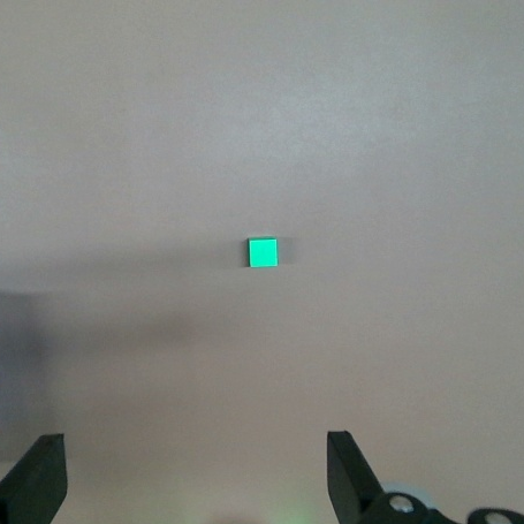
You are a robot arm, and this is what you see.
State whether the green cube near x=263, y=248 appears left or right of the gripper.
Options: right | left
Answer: right
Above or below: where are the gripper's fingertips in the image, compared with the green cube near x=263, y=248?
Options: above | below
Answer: below
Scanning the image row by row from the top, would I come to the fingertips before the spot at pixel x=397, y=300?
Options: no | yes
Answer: no
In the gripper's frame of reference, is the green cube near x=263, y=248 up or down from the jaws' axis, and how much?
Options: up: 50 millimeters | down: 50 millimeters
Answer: up: 50 millimeters
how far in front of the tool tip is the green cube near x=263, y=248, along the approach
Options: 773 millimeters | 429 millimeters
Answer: 429 millimeters
